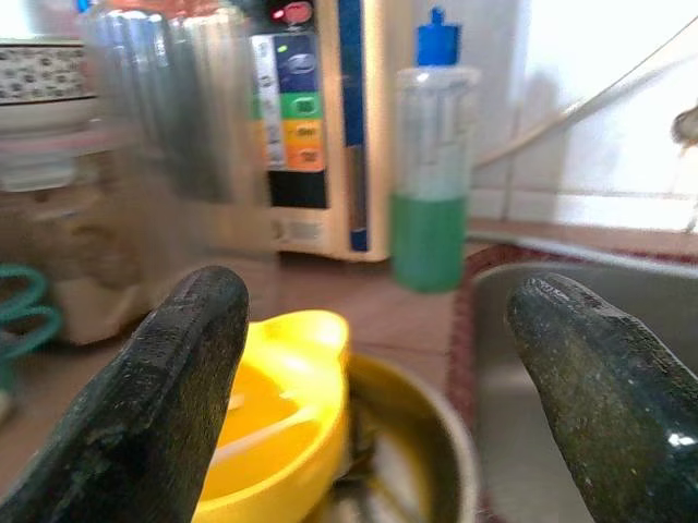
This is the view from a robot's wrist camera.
**Question:** camera to pixel column 369, row 373 distance pls
[A] 0.465 m
[B] 0.236 m
**Answer:** [B]

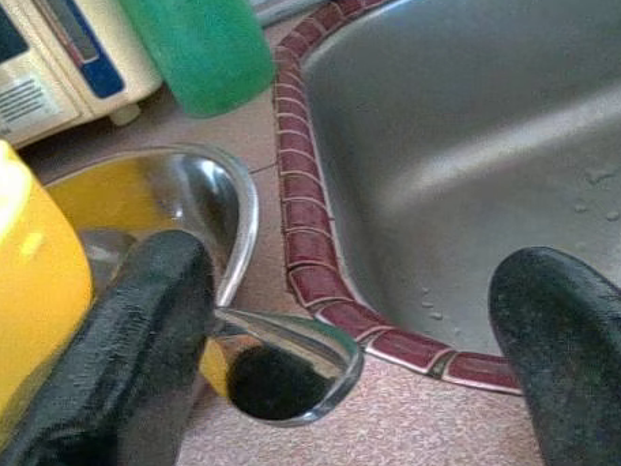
**Question:** camera to pixel column 381, row 348 distance pls
[A] 0.134 m
[B] 0.271 m
**Answer:** [A]

